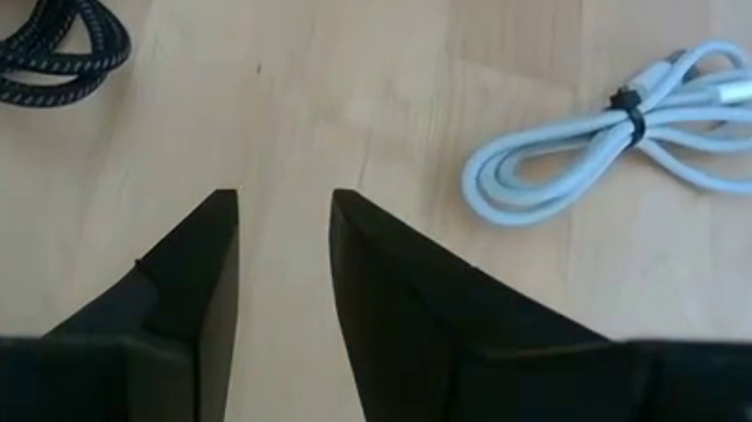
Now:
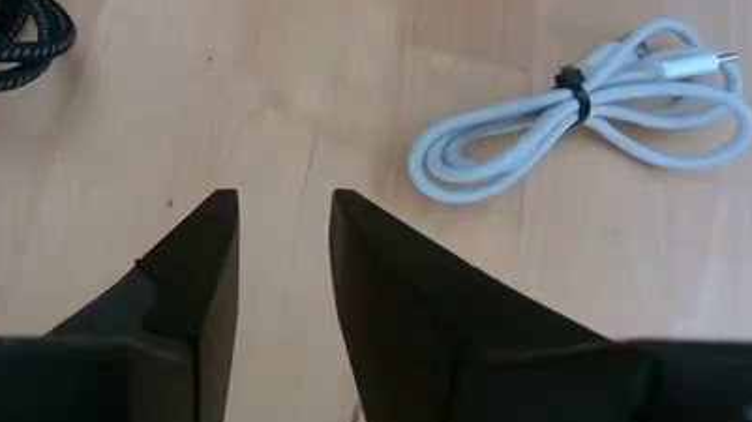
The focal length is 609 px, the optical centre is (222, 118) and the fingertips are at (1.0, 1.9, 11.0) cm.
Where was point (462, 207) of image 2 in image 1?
[514, 228]
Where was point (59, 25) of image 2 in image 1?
[113, 35]
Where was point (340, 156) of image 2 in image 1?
[390, 172]
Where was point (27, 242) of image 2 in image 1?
[75, 256]
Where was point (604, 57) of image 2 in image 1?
[657, 78]
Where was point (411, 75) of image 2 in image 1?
[461, 91]
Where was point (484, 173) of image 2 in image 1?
[538, 196]
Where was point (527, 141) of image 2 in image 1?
[581, 164]
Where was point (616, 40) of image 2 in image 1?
[665, 60]
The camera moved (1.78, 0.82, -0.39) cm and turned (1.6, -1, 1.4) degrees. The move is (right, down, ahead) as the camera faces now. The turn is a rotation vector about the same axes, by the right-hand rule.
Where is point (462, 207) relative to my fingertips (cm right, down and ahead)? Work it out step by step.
Same point in image 1: (514, 228)
Lens distortion: small
With the camera's turn undone = (514, 228) rotated by (-1.6, 1, -1.4) degrees = (532, 239)
Parallax in x = 532 - 462 = 70 px
Pixels from centre = 532 - 222 = 310 px
Depth = (focal length · move right - pixels from centre · move ahead) / parallax = (609 · 1.78 - 310 · (-0.39)) / 70 = (1084.02 - (-120.9)) / 70 = 1204.92 / 70 = 17.2 cm
Right of the camera = (x - centre x) · depth / focal length = (462 - 222) · 17.2 / 609 = 6.8 cm
Down from the camera = (y - centre y) · depth / focal length = (207 - 118) · 17.2 / 609 = 2.5 cm
Offset = (right, down, depth) - fingertips = (6.8, 2.5, 17.2) - (1.0, 1.9, 11.0) = (5.8, 0.6, 6.2) cm
Between the fingers? no
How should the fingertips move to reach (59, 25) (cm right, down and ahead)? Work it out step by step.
Same point in image 1: (113, 35)
Lens distortion: small
With the camera's turn undone = (113, 35) rotated by (-1.6, 1, -1.4) degrees = (123, 55)
Parallax in x = 123 - 59 = 64 px
Pixels from centre = 123 - 222 = -99 px
Depth = (focal length · move right - pixels from centre · move ahead) / parallax = (609 · 1.78 - (-99) · (-0.39)) / 64 = (1084.02 - 38.61) / 64 = 1045.41 / 64 = 16.3 cm
Right of the camera = (x - centre x) · depth / focal length = (59 - 222) · 16.3 / 609 = -4.4 cm
Down from the camera = (y - centre y) · depth / focal length = (25 - 118) · 16.3 / 609 = -2.5 cm
Offset = (right, down, depth) - fingertips = (-4.4, -2.5, 16.3) - (1.0, 1.9, 11.0) = (-5.4, -4.4, 5.3) cm
Between the fingers? no
